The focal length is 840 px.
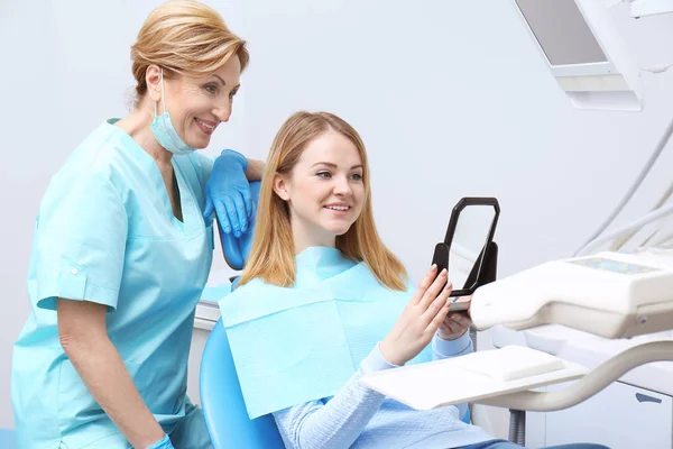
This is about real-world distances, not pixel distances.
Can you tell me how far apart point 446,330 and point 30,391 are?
79 cm

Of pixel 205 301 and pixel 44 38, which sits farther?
pixel 44 38

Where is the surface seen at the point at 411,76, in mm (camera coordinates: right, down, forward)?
(229, -452, 2561)

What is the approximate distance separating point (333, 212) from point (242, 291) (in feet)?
0.76

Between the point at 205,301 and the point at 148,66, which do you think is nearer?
the point at 148,66

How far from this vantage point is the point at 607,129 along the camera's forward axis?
2.12 meters

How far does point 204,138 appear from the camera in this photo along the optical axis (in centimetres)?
168

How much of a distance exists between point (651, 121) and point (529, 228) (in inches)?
18.0

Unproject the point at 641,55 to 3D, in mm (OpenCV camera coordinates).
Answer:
(735, -407, 2016)

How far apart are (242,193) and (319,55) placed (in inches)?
45.3

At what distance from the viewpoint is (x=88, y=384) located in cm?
149

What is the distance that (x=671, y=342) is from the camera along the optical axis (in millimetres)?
1005

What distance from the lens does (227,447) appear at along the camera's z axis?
1.44 m

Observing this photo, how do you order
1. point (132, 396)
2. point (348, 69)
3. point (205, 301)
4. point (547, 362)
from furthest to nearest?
1. point (348, 69)
2. point (205, 301)
3. point (132, 396)
4. point (547, 362)

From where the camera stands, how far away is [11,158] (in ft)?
9.37

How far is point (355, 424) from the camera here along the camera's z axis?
4.36 feet

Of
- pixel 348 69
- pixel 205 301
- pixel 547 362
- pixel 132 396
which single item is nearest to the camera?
pixel 547 362

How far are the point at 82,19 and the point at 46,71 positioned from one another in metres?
0.22

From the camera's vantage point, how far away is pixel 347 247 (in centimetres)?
178

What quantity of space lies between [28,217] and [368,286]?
1.65 m

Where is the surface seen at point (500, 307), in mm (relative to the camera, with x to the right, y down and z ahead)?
(185, 93, 940)

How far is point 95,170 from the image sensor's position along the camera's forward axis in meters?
1.53
